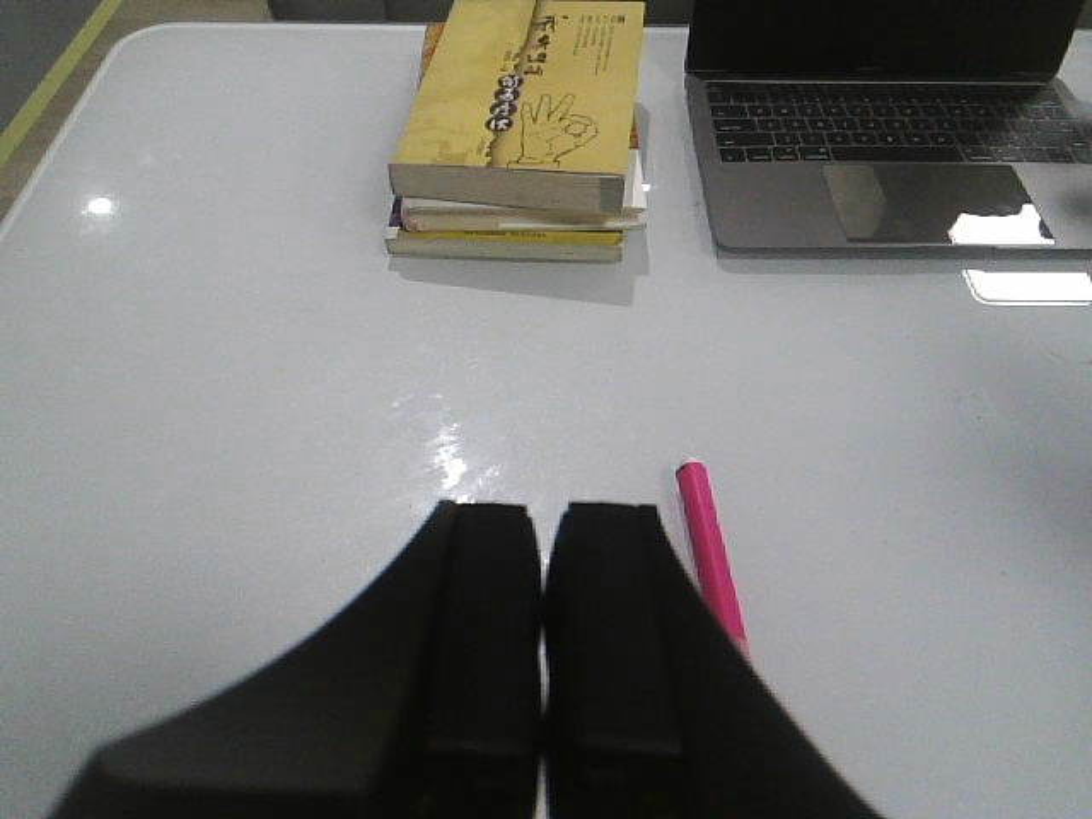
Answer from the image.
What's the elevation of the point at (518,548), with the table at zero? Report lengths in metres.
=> 0.279 m
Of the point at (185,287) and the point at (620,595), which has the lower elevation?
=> the point at (185,287)
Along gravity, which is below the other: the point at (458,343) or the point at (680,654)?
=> the point at (458,343)
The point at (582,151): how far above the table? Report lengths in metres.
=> 0.068 m
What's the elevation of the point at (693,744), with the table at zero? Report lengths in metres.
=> 0.298 m
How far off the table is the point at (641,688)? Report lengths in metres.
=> 0.294 m
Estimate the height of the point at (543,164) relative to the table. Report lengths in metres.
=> 0.067 m
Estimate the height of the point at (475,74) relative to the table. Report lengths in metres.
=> 0.064 m
